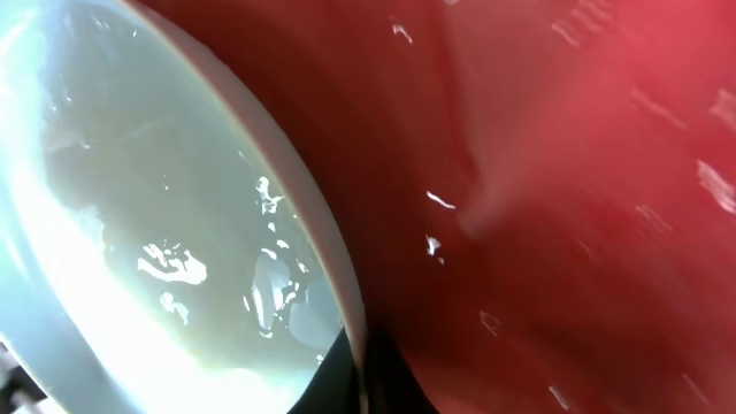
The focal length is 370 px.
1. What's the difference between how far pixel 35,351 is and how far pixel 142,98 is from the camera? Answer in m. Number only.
0.049
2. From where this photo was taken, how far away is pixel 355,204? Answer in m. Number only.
0.084
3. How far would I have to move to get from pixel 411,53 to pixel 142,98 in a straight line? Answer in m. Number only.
0.075
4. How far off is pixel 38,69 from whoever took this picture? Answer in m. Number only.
0.111
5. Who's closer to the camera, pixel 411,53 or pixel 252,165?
pixel 411,53
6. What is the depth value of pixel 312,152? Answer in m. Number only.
0.086
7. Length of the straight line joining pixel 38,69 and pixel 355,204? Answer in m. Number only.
0.107
